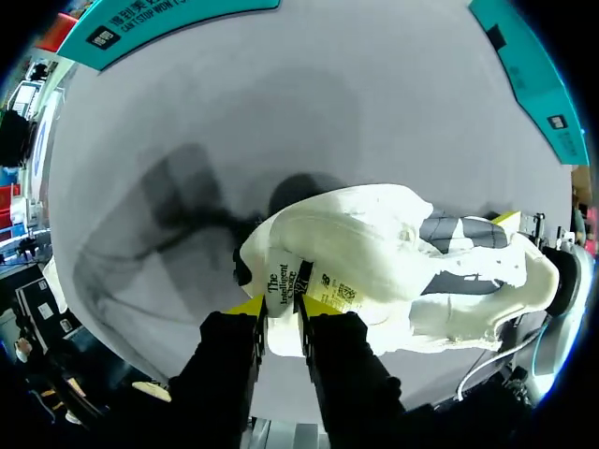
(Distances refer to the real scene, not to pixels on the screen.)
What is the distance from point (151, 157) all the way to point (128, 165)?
0.04 metres

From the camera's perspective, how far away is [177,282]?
183mm

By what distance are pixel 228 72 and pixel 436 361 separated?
0.45m

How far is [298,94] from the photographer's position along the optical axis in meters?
0.15

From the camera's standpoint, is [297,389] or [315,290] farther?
[297,389]

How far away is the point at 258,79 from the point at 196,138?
0.08 meters

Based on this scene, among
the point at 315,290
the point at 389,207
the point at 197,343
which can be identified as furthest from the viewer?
the point at 197,343

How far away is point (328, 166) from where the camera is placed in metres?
0.15

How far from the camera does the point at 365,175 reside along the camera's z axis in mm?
153

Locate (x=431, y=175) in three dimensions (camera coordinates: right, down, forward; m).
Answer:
(0.129, -0.045, 0.146)

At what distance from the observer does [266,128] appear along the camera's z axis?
15.3cm

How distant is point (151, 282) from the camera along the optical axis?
18.8 cm

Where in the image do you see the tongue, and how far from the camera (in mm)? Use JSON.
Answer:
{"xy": [286, 300], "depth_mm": 109}

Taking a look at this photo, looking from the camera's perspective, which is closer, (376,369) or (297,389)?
(376,369)

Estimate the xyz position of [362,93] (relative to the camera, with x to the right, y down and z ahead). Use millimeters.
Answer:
(62, -117, 141)

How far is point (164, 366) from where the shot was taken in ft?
0.72

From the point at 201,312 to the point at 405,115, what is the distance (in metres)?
0.29

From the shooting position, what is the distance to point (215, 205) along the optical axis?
0.17 metres
